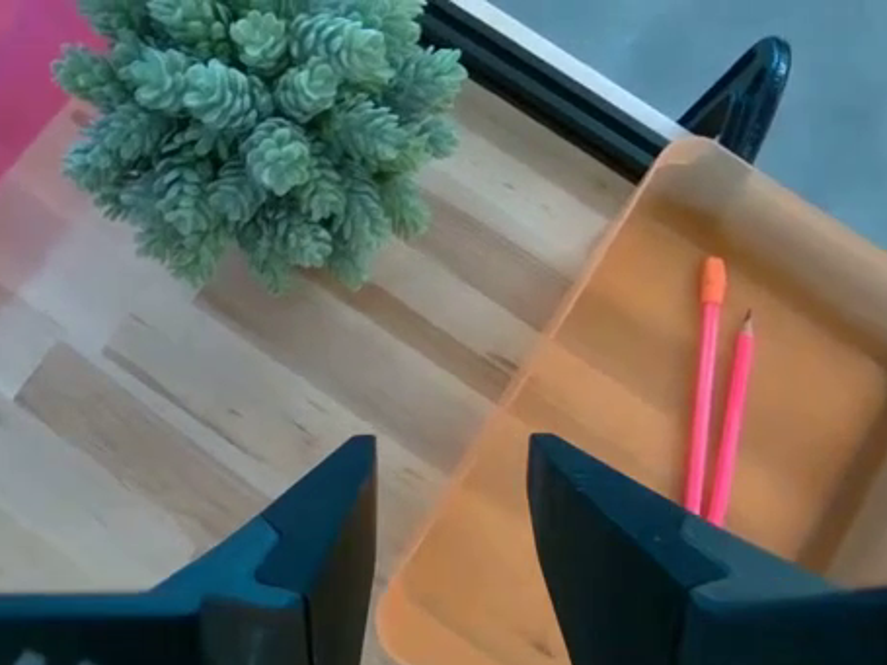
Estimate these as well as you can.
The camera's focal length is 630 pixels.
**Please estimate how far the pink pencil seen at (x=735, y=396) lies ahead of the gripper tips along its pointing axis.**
0.197 m.

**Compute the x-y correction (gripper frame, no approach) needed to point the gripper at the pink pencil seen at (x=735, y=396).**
0.160 m right; 0.078 m down.

